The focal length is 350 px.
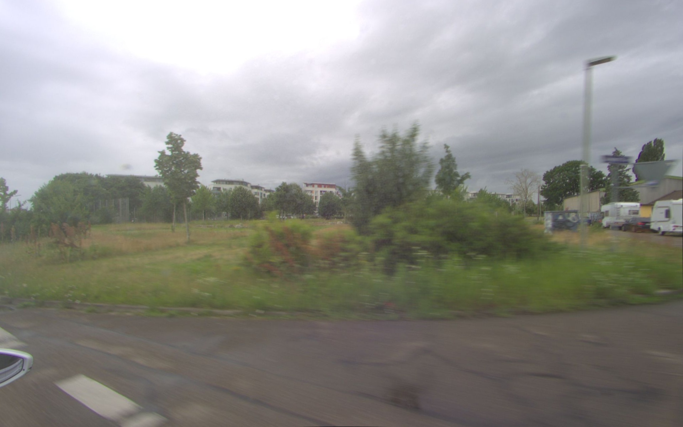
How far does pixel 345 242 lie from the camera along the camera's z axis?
820 cm

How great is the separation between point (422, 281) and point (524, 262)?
3200 millimetres

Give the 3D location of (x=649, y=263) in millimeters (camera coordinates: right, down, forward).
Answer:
(6930, 933, 7870)

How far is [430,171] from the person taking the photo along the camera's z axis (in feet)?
34.0

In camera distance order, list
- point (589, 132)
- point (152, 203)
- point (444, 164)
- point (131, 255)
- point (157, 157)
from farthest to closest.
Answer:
point (152, 203)
point (444, 164)
point (157, 157)
point (131, 255)
point (589, 132)

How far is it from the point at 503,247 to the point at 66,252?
42.5 ft

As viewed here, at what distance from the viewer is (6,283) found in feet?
23.3

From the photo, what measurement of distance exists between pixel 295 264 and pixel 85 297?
12.4 ft

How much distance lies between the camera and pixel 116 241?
15.9 meters

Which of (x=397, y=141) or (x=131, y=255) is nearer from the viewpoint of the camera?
(x=397, y=141)

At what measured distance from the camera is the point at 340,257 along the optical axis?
25.2 ft

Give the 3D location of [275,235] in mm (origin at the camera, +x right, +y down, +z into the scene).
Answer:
(-1341, 307, 7045)

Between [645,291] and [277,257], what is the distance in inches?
287

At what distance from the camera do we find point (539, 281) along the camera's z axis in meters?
6.46

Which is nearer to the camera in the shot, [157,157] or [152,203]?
[157,157]

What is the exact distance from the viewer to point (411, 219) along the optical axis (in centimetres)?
850

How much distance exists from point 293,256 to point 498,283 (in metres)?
3.93

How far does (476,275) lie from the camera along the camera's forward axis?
21.1 ft

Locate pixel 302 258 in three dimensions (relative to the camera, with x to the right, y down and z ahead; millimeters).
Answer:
(-909, 847, 7958)

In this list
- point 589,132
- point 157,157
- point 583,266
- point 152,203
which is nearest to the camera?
point 583,266

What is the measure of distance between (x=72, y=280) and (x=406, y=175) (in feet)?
26.8

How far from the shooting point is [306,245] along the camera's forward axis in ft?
24.9

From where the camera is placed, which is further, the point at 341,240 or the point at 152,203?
the point at 152,203
